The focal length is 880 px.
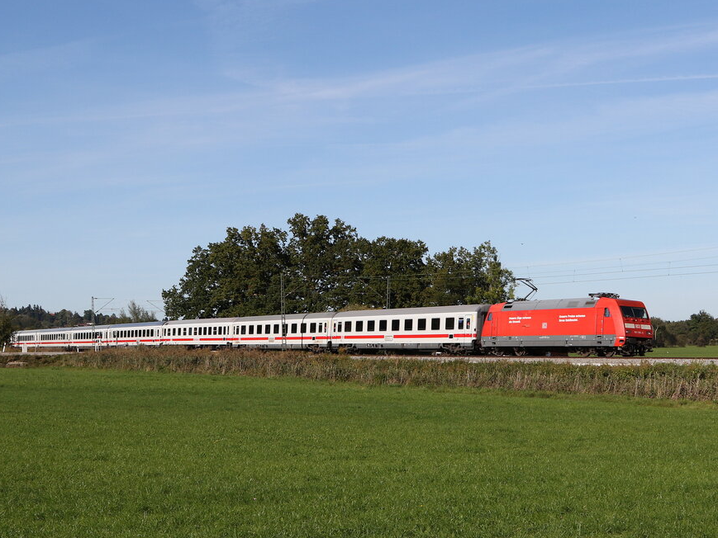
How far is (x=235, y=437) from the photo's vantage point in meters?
22.0

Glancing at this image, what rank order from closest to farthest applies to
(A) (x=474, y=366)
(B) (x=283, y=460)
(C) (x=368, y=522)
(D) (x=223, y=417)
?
1. (C) (x=368, y=522)
2. (B) (x=283, y=460)
3. (D) (x=223, y=417)
4. (A) (x=474, y=366)

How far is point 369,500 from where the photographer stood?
562 inches

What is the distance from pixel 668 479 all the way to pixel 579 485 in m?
1.99

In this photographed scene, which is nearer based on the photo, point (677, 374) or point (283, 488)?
point (283, 488)

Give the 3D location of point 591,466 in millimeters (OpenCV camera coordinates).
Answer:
(4665, 3962, 17739)

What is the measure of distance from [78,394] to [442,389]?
16214 mm

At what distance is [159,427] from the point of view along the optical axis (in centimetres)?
2439

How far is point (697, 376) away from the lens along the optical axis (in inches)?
1360

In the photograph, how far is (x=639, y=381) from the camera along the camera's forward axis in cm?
3584

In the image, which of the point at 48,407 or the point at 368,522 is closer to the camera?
the point at 368,522

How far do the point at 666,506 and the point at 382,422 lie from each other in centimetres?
1286

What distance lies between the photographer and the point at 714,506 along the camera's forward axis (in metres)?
14.1

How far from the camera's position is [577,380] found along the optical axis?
38.5 m

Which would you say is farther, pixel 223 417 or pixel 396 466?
pixel 223 417

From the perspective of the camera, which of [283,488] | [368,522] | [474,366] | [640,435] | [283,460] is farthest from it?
[474,366]

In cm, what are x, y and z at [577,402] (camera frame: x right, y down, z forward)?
(836, 509, 3376)

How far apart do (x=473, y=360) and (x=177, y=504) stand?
37087 mm

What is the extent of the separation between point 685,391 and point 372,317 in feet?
117

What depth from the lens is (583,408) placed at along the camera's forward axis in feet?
101

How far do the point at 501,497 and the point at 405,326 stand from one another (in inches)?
1944

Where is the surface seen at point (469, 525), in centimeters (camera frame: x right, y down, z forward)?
(158, 366, 1269)

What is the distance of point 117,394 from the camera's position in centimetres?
3870
